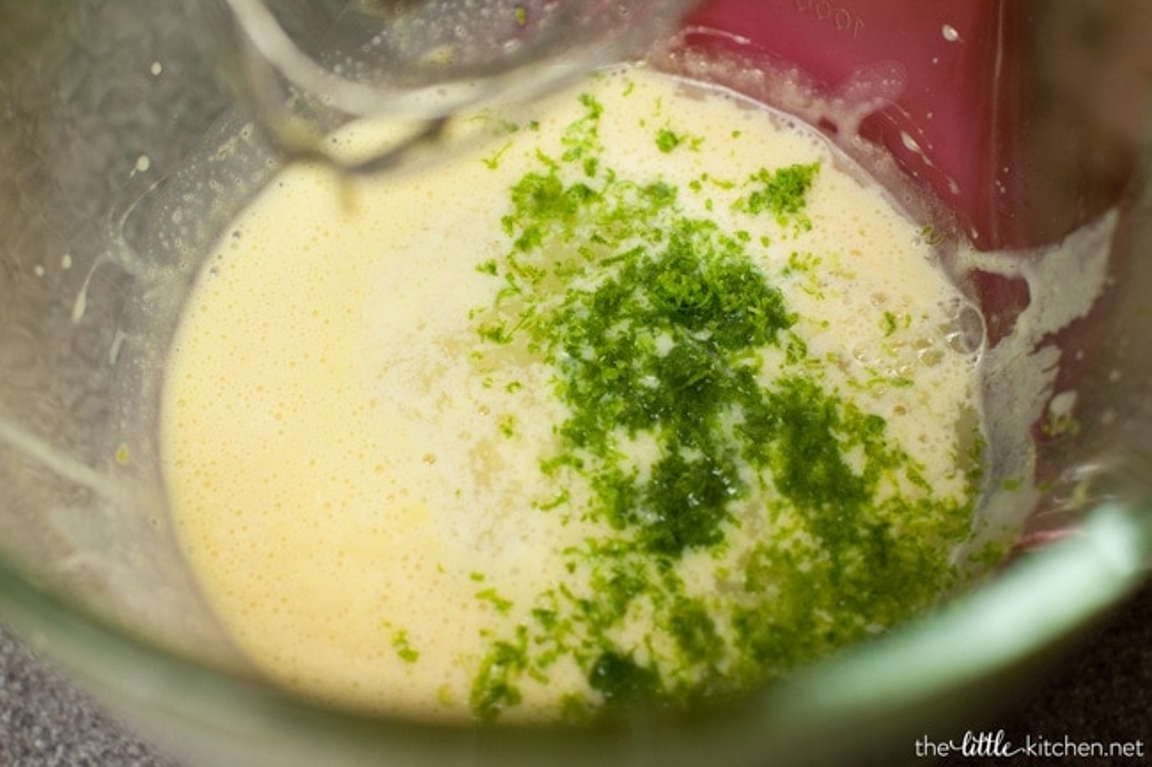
I want to know how far the creamy yellow batter at column 454, row 424 is from the camera. Roughly is fine. Reply in plain English. It's roughly 31 centimetres from the lens.
Need to know how long the creamy yellow batter at column 454, row 424 is before moving on. Roughly is fine. Reply in plain English. It's about 14 centimetres long.
